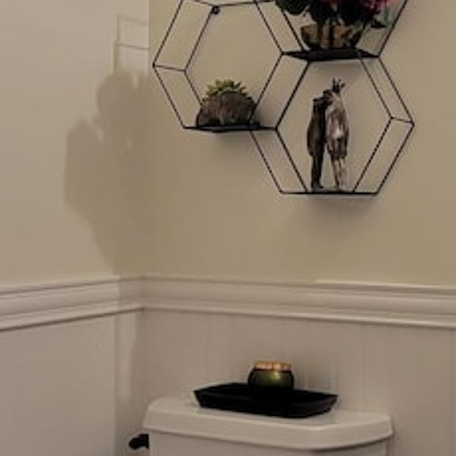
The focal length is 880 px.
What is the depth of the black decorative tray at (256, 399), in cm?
173.3
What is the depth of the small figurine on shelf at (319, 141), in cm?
178.5
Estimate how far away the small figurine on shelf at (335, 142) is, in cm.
178.3
